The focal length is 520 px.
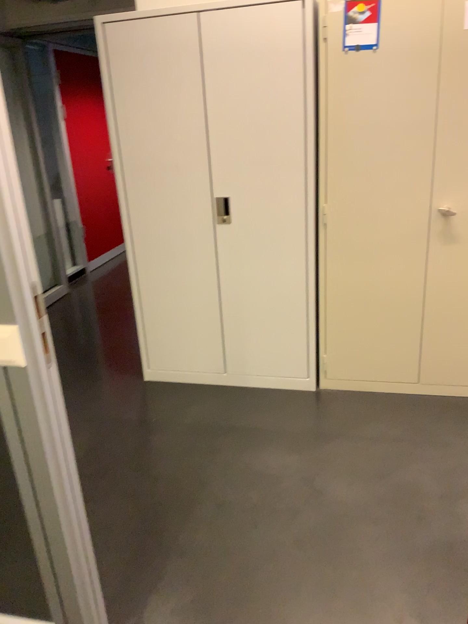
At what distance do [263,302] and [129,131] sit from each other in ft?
3.55

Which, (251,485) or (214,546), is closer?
(214,546)

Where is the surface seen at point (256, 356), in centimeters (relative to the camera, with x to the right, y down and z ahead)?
(12, 28, 283)

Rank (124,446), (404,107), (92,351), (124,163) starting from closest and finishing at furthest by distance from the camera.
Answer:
(404,107)
(124,446)
(124,163)
(92,351)

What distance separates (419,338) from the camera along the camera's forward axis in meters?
2.63

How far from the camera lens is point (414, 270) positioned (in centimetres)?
251

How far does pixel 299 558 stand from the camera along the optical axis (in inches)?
69.3

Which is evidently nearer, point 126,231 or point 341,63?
point 341,63

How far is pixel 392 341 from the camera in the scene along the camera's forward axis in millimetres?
2660

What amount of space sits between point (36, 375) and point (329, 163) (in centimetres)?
177

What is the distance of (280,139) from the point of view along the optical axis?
2.42m

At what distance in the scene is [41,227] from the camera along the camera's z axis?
436 centimetres

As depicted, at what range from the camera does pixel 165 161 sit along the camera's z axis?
2562mm

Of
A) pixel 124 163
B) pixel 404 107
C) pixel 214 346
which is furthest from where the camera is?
pixel 214 346

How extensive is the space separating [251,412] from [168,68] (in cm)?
171

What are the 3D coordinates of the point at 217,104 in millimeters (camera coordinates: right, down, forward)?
(-74, -932, 2422)

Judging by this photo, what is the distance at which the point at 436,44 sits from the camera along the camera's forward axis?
2166mm

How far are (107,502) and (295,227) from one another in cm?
149

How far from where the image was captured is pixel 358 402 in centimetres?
268

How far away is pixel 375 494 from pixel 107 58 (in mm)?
2279

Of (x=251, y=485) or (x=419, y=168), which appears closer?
(x=251, y=485)

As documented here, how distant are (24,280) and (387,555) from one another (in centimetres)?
148

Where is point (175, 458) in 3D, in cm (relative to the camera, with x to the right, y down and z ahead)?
(-26, 68, 232)
